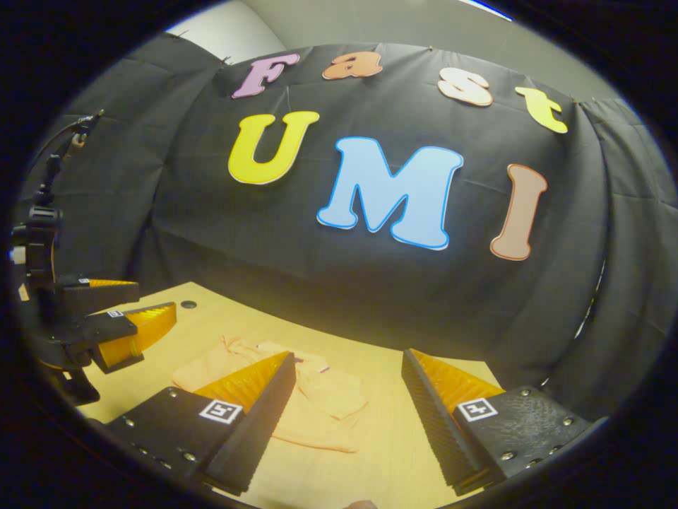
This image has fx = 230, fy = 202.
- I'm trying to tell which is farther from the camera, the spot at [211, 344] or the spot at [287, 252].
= spot at [287, 252]
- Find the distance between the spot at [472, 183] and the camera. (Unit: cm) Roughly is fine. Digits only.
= 49
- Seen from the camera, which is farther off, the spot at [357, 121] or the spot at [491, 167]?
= spot at [357, 121]
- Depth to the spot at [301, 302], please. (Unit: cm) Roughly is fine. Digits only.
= 64
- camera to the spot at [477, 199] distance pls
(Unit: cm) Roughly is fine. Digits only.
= 49
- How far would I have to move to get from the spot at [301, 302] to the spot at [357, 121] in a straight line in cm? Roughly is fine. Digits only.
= 65
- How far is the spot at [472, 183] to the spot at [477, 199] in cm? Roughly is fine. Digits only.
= 5
